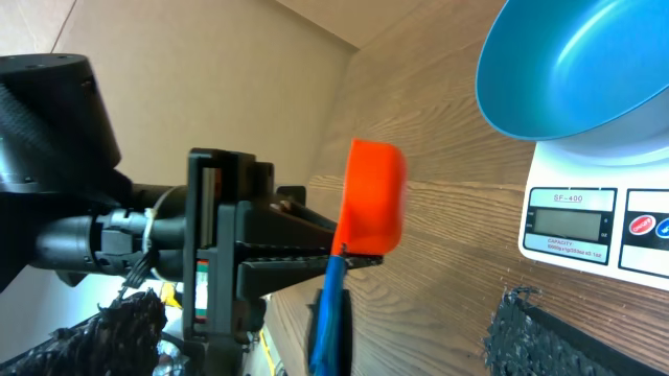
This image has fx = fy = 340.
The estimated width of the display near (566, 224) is 0.8 in.
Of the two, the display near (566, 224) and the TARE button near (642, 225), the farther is the display.
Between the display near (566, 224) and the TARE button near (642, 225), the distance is 1.9 in.
